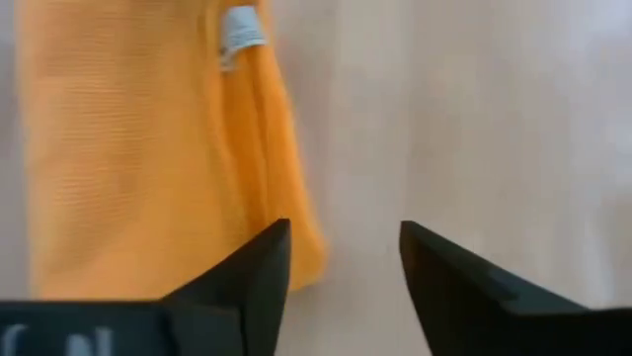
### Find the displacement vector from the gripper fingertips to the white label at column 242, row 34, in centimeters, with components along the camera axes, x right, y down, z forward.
(-4.2, -7.9, 2.4)

